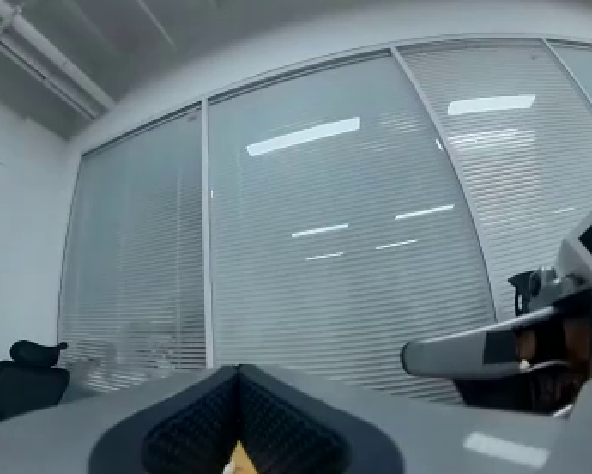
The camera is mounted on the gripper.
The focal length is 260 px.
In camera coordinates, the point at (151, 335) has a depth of 102 centimeters.
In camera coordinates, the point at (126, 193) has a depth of 129 centimeters.
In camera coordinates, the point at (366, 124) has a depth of 117 centimeters.
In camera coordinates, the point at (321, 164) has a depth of 115 centimeters.
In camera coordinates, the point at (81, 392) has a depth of 96 centimeters.
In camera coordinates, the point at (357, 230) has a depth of 104 centimeters.
